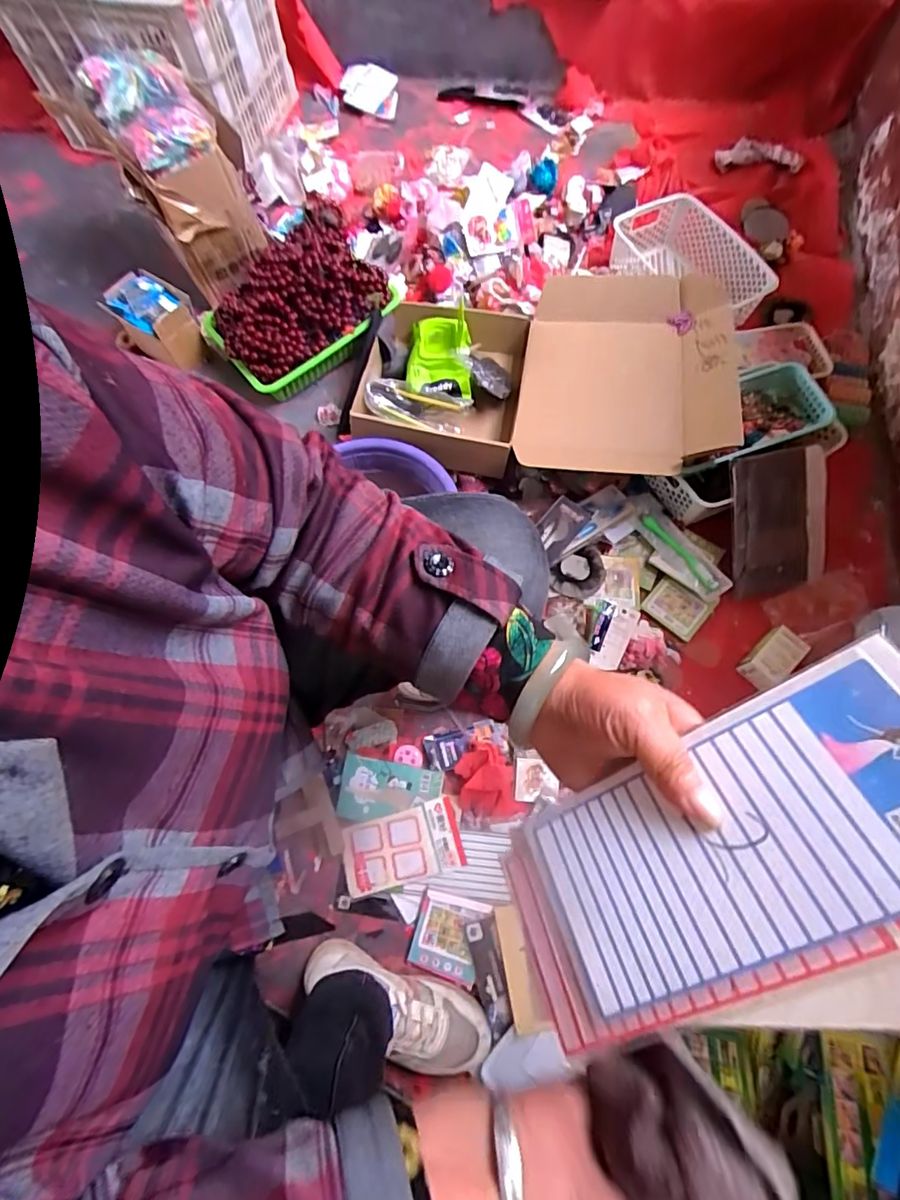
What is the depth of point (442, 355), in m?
0.938
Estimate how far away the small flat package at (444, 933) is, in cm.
70.2
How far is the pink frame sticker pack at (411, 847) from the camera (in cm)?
74.0
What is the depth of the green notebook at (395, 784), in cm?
75.8
